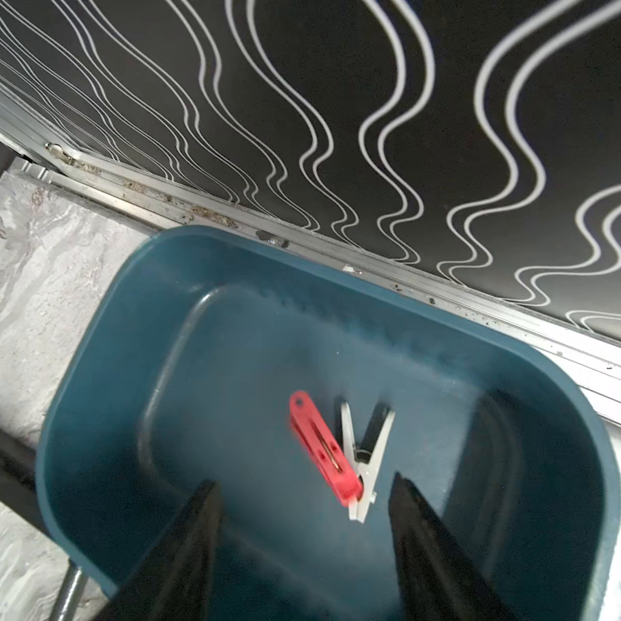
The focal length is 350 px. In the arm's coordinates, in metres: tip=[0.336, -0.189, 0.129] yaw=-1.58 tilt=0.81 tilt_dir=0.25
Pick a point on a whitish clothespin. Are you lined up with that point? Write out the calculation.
Whitish clothespin: pixel (376, 457)
Where the gripper would land if lowered vertically: (359, 464)
Gap right in the picture ≈ 0.009 m
Gap up in the picture ≈ 0.003 m
Picture right, in the arm's axes = (cos(yaw), sin(yaw)) = (cos(-1.58), sin(-1.58)) = (-0.009, -1.000)
Picture up, in the arm's axes = (-sin(yaw), cos(yaw)) = (1.000, -0.009)
Move = gap right × picture right + gap up × picture up = 0.009 × (-0.009, -1.000) + 0.003 × (1.000, -0.009) = (0.003, -0.009) m
Target = tip + move = (0.336, -0.189) + (0.003, -0.009) = (0.339, -0.198) m
Length of the move = √(0.003² + (-0.009)²) = 0.009 m
Lined up (within 0.02 m)? 0.009 < 0.02, so yes
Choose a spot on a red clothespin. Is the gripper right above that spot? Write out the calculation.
Red clothespin: pixel (324, 449)
Where the gripper would land if lowered vertically: (359, 464)
Gap right in the picture ≈ -0.019 m
Gap up in the picture ≈ 0.007 m
Picture right, in the arm's axes = (cos(yaw), sin(yaw)) = (cos(-1.58), sin(-1.58)) = (-0.009, -1.000)
Picture up, in the arm's axes = (-sin(yaw), cos(yaw)) = (1.000, -0.009)
Move = gap right × picture right + gap up × picture up = -0.019 × (-0.009, -1.000) + 0.007 × (1.000, -0.009) = (0.007, 0.019) m
Target = tip + move = (0.336, -0.189) + (0.007, 0.019) = (0.343, -0.170) m
Length of the move = √(0.007² + 0.019²) = 0.02025 m
Lined up (within 0.02 m)? 0.02025 ≥ 0.02, so no
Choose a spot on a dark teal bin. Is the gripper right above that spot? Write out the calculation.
Dark teal bin: pixel (127, 300)
Where the gripper would land if lowered vertically: (359, 464)
Gap right in the picture ≈ -0.129 m
Gap up in the picture ≈ 0.084 m
Picture right, in the arm's axes = (cos(yaw), sin(yaw)) = (cos(-1.58), sin(-1.58)) = (-0.009, -1.000)
Picture up, in the arm's axes = (-sin(yaw), cos(yaw)) = (1.000, -0.009)
Move = gap right × picture right + gap up × picture up = -0.129 × (-0.009, -1.000) + 0.084 × (1.000, -0.009) = (0.085, 0.128) m
Target = tip + move = (0.336, -0.189) + (0.085, 0.128) = (0.421, -0.061) m
Length of the move = √(0.085² + 0.128²) = 0.154 m
Lined up (within 0.02 m)? 0.154 ≥ 0.02, so no
